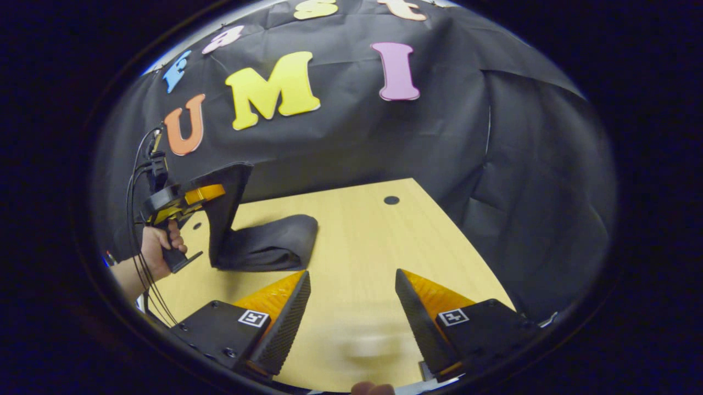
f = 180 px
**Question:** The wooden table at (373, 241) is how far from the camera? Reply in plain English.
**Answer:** The depth is 17.2 inches.

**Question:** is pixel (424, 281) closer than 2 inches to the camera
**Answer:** no

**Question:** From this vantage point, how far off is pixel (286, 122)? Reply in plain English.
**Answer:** It's 21.2 inches away.

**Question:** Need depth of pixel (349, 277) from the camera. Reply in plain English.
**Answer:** The camera is 13.7 inches from pixel (349, 277).

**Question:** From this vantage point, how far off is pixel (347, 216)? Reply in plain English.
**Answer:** Close to 21.5 inches.

